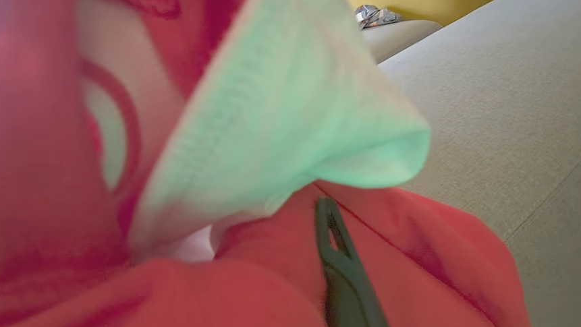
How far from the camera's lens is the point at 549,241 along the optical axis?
0.248m

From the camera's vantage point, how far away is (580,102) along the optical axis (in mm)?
309

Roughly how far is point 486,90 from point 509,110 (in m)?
0.058

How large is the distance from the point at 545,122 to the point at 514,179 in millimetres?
85

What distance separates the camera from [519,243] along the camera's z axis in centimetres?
23.8

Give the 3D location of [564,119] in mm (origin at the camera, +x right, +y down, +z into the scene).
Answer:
(261, -42, 300)

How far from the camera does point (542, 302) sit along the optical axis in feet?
0.804

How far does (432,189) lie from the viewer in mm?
290

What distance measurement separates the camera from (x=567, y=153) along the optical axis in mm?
274

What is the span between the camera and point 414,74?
512 mm

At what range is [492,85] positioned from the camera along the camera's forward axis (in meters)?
0.393

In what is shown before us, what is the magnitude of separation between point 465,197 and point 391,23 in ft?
2.862

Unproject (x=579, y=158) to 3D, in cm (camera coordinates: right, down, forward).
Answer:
(24.8, -0.4, 26.9)

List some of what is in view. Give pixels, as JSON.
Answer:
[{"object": "cloth", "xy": [12, 217]}]

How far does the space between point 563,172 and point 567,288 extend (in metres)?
0.094
